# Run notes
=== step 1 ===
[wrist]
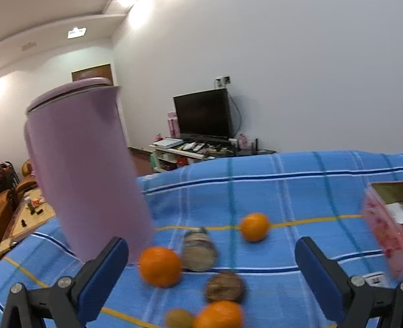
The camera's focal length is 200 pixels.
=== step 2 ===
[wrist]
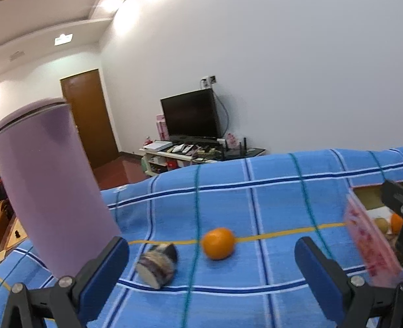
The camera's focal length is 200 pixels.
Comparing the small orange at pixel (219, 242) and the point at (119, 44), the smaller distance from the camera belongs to the small orange at pixel (219, 242).
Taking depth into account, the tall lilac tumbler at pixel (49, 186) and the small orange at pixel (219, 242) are 0.203 m apart.
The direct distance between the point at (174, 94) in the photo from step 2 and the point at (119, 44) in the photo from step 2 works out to 1.804 m.
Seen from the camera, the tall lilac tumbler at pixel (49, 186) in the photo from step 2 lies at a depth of 0.175 m.
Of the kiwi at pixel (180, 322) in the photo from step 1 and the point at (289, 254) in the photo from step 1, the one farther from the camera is the point at (289, 254) in the photo from step 1.
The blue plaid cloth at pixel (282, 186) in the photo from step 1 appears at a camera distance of 0.291 m.
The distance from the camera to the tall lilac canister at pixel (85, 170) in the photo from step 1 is 0.192 m.
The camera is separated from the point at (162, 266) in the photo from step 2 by 0.186 m.
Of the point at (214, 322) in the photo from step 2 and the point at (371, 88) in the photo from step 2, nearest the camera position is the point at (214, 322) in the photo from step 2.
